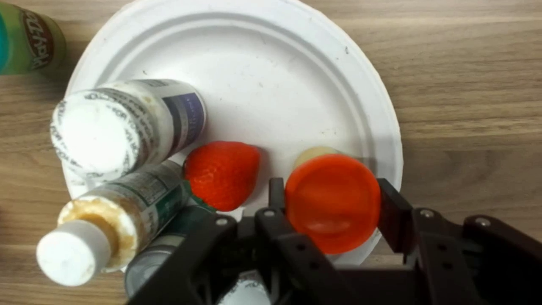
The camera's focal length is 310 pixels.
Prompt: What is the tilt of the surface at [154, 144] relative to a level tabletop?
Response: 83 deg

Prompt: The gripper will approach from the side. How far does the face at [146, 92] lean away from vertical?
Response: 10 deg

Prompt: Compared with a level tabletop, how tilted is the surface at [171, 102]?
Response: 90 deg

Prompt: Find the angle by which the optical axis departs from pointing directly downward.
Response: 15 deg

